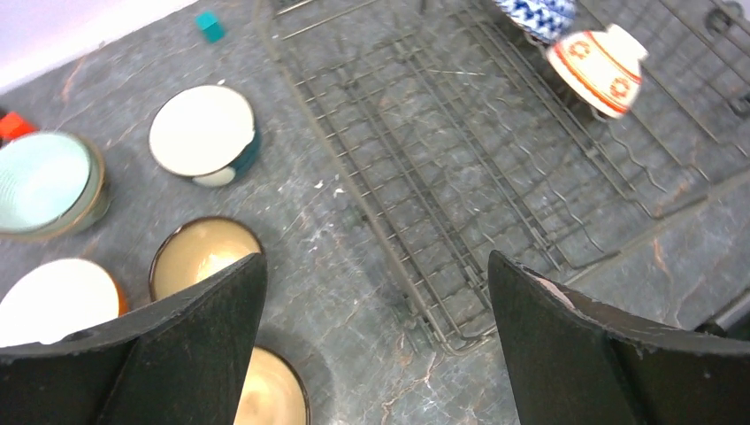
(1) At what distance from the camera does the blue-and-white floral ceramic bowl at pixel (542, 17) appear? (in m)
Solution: 0.422 m
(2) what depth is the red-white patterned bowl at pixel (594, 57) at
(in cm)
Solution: 38.6 cm
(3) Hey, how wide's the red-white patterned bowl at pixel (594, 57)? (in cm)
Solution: 9.3 cm
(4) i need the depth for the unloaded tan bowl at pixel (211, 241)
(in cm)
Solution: 39.5 cm
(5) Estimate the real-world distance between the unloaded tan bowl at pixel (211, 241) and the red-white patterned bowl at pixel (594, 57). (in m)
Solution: 0.436 m
